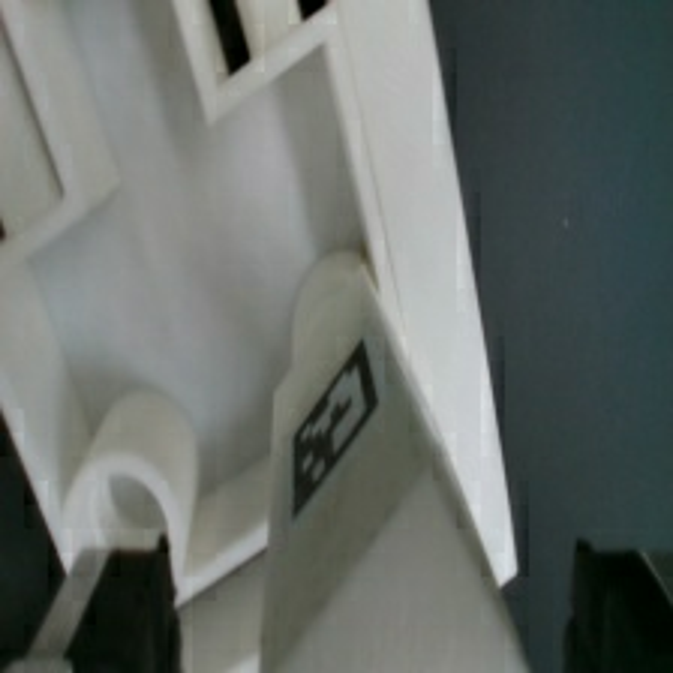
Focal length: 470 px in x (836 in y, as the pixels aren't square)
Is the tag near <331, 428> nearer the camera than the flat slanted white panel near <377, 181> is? yes
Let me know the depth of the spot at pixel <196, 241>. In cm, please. 14.7
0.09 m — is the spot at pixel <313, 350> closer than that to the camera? no
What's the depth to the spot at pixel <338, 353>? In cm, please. 11.1
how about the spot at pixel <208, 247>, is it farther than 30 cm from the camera no
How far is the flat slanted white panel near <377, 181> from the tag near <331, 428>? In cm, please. 4.3
